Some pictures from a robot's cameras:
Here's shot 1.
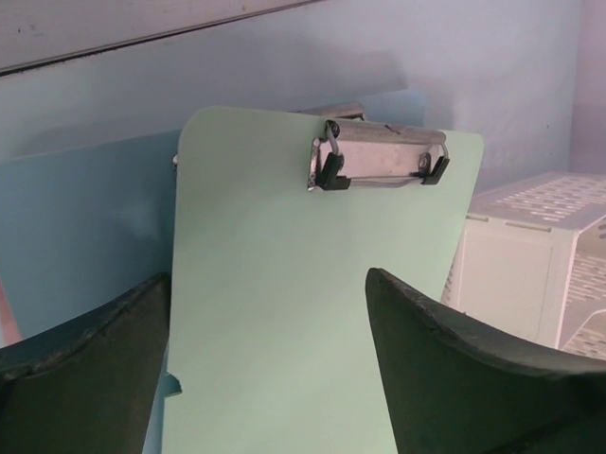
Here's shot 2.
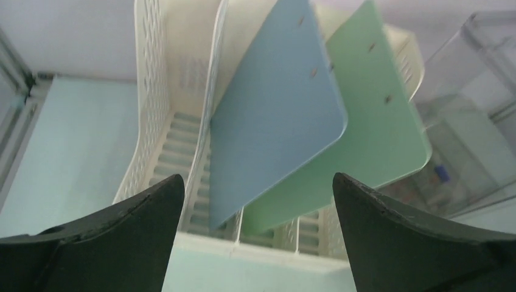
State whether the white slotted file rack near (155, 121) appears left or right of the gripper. Left.
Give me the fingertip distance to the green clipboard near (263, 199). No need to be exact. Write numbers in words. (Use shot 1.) Three centimetres.
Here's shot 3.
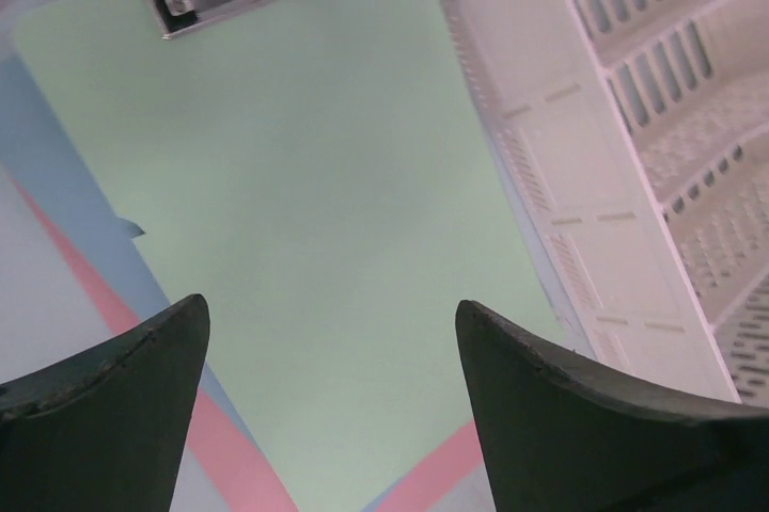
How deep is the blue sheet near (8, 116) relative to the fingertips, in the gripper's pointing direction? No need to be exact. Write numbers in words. Eleven centimetres.
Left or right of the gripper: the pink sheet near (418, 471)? Right.
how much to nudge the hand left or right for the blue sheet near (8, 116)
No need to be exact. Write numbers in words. Left fifteen centimetres.
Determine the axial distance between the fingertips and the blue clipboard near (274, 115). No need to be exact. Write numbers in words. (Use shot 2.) Twelve centimetres.
